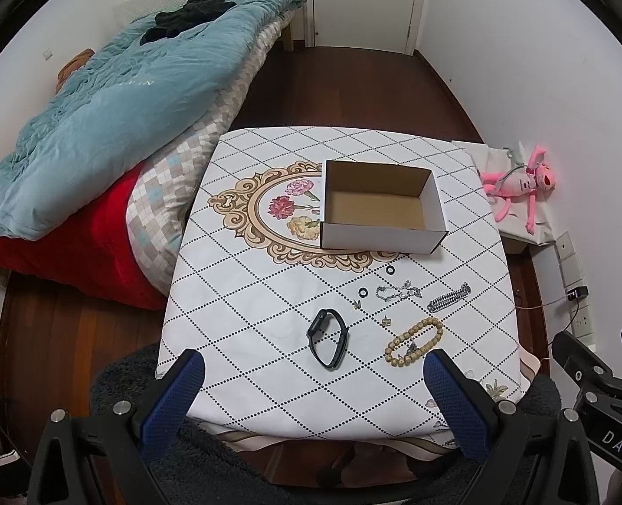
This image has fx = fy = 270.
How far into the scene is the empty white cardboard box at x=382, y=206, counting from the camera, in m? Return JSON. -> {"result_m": 0.437}
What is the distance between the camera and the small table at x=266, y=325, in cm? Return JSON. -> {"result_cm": 35.4}
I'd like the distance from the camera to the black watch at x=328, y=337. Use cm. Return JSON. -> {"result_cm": 34.5}
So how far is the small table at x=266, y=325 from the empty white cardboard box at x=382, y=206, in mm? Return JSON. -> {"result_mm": 268}
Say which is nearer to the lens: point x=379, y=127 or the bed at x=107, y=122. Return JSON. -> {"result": "bed at x=107, y=122"}
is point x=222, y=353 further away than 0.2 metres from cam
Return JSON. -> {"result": true}
